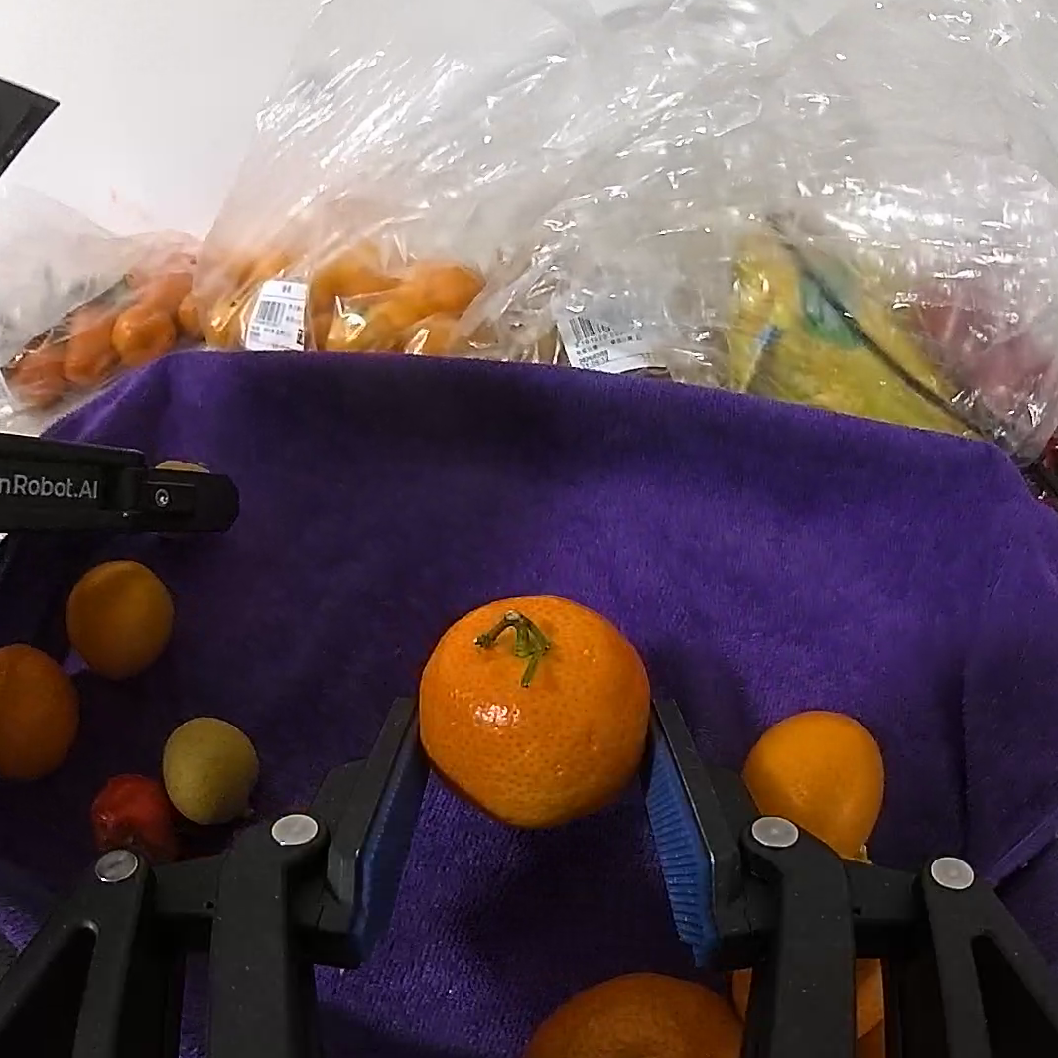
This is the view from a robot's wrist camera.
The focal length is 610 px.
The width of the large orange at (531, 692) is 41mm.
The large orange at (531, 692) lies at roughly 99mm from the camera.
